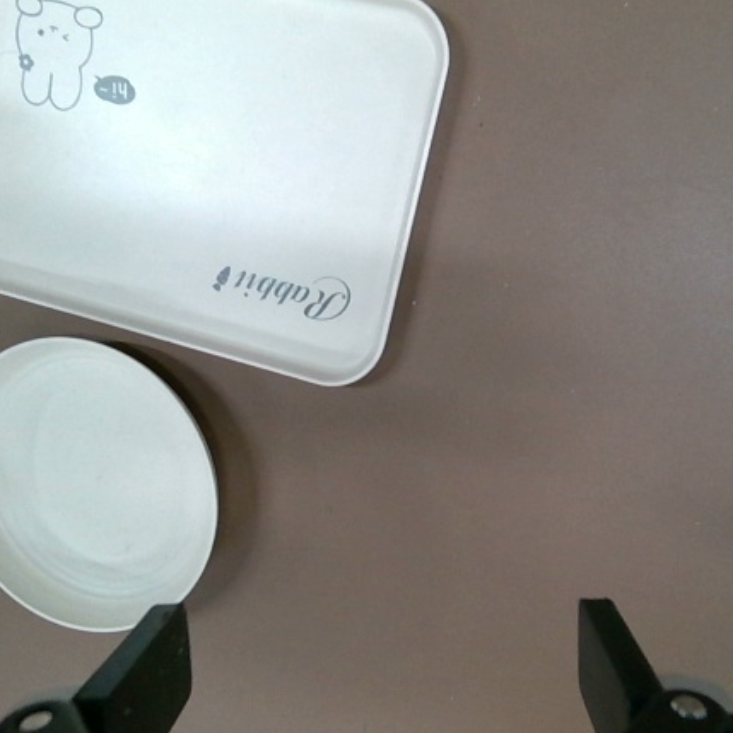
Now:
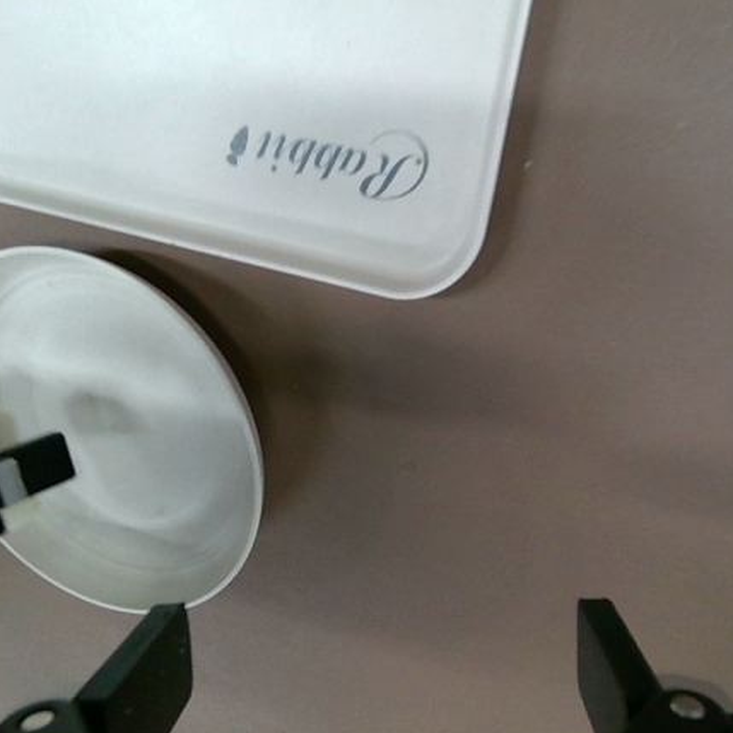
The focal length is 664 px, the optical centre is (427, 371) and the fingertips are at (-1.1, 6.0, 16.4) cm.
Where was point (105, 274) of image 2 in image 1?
[111, 359]
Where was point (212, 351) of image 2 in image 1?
[187, 417]
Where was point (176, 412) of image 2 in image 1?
[151, 466]
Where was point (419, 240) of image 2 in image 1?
[341, 346]
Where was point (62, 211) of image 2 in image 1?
[85, 313]
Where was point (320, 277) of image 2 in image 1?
[271, 369]
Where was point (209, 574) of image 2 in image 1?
[164, 596]
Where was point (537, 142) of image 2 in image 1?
[422, 287]
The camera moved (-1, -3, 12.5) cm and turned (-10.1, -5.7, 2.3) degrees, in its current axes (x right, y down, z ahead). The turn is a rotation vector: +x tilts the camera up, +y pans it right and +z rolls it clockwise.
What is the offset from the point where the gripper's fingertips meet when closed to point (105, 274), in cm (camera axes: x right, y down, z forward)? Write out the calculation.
Same point in image 1: (111, 359)
Lens distortion: small
Without the rotation = (111, 359) rotated by (10.1, 5.7, -2.3) degrees = (182, 254)
Disparity in x = 182 - 105 = 77 px
Pixels from centre = 182 - 427 = -245 px
Depth = (focal length * move right - pixels from centre * move ahead) / disparity = (664 * (-1) - (-245) * 12.5) / 77 = (-664 - (-3062.5)) / 77 = 2398.5 / 77 = 31.1 cm
Right of the camera ~ -15.3 cm
Down from the camera ~ -4.6 cm
From the fingertips = (right, down, depth) - fingertips = (-15.3, -4.6, 31.1) - (-1.1, 6.0, 16.4) = (-14.2, -10.6, 14.7) cm
Between the fingers? no
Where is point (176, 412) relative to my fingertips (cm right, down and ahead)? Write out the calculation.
Same point in image 1: (151, 466)
Lens distortion: small
Without the rotation = (151, 466) rotated by (10.1, 5.7, -2.3) degrees = (230, 356)
Disparity in y = 356 - 412 = -56 px
Pixels from centre = 356 - 371 = -15 px
Depth = (focal length * move down - pixels from centre * move ahead) / disparity = (664 * (-3) - (-15) * 12.5) / (-56) = (-1992 - (-187.5)) / (-56) = -1804.5 / (-56) = 32.2 cm
Right of the camera = (x - centre x) * depth / focal length = (176 - 427) * 32.2 / 664 = -12.2 cm
Down from the camera = (y - centre y) * depth / focal length = (412 - 371) * 32.2 / 664 = 2.0 cm
From the fingertips = (right, down, depth) - fingertips = (-12.2, 2.0, 32.2) - (-1.1, 6.0, 16.4) = (-11.1, -4.0, 15.8) cm
Between the fingers? no
